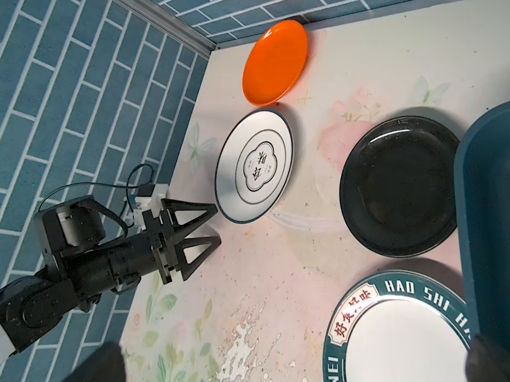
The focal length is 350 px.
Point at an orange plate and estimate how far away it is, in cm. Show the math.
Pixel: (275, 64)
Edge pixels: (252, 103), (298, 23)
Span in the image = sqrt((298 - 252)^2 + (103 - 23)^2) = 92 px
Real span ≈ 15.0 cm
Depth = focal length * real span / span in the image = 350 * 15.0 / 92 = 57.1 cm
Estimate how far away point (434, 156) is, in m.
0.378
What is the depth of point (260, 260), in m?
0.517
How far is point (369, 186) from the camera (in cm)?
41.9
